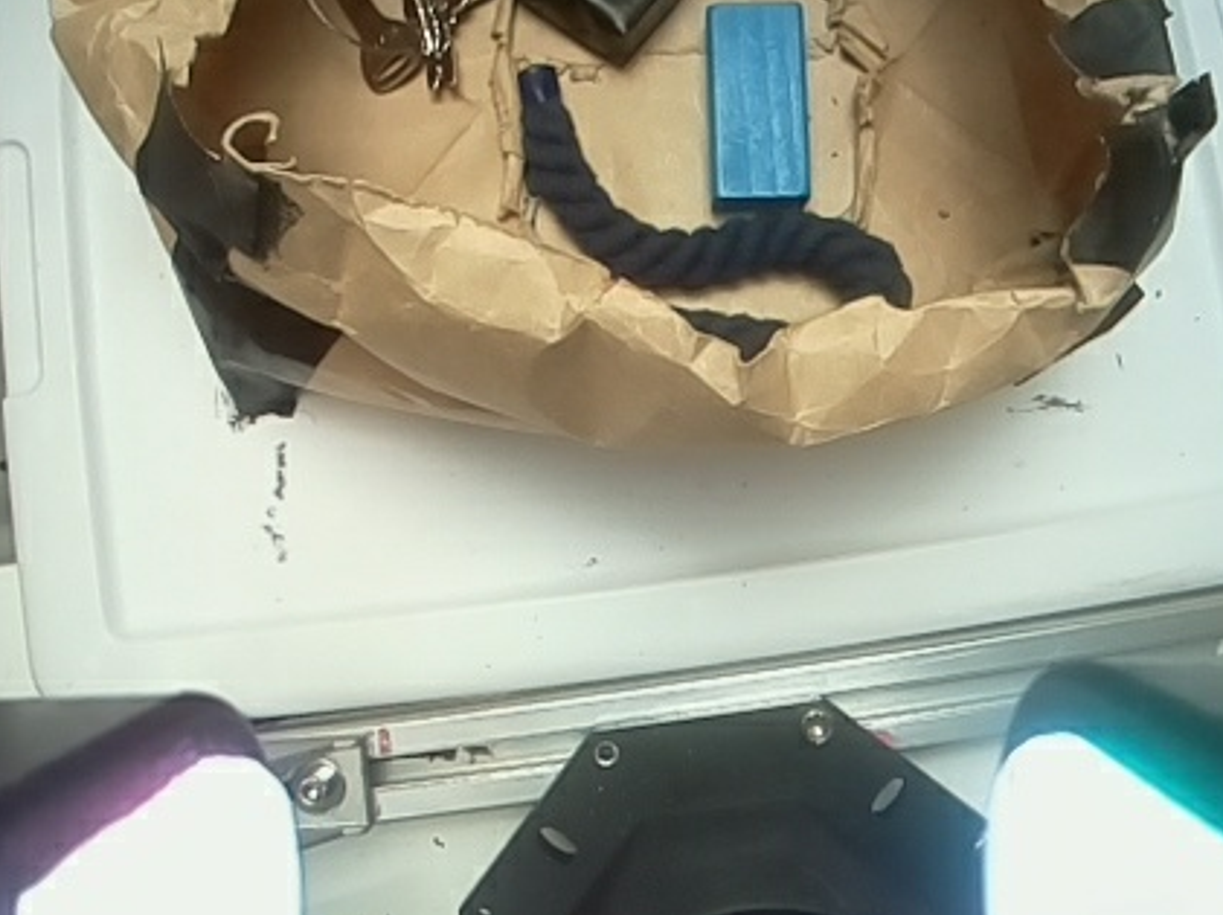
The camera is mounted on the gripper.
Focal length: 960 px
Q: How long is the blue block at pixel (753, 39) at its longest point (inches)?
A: 2.5 inches
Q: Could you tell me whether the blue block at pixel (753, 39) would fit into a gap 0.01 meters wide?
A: No
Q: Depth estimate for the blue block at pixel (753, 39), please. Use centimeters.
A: 29.1 centimeters
